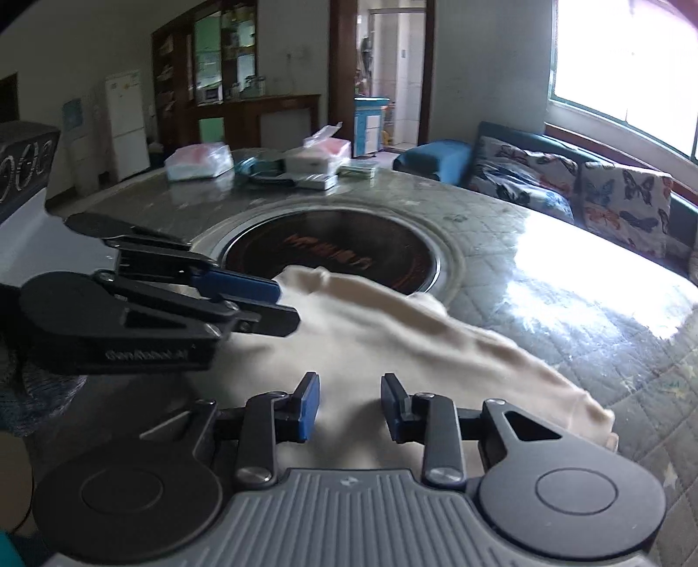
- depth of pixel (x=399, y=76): 3.51 meters
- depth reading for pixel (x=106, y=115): 2.50 meters
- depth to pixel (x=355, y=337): 0.22 meters
